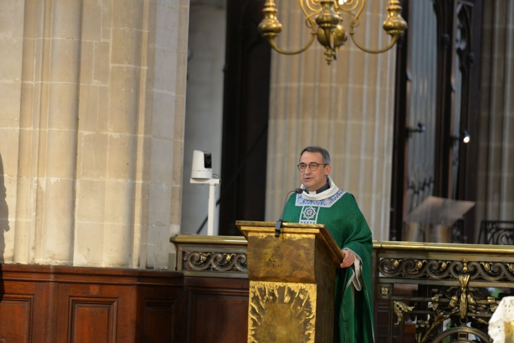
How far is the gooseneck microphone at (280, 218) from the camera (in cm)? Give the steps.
Edge pixels: (300, 187), (274, 236)
Physical span across the view ~ 31.6 cm
Apparent span = sqrt((300 - 274)**2 + (236 - 187)**2) = 55 px
Focal length ~ 2210 px
Depth = focal length * physical span / apparent span = 2210 * 31.6 / 55 = 1269.7 cm
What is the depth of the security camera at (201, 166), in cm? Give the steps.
Edge pixels: (200, 150), (200, 179)
Physical span across the view ~ 22.3 cm
Apparent span = 179 - 150 = 29 px
Depth = focal length * physical span / apparent span = 2210 * 22.3 / 29 = 1699.4 cm
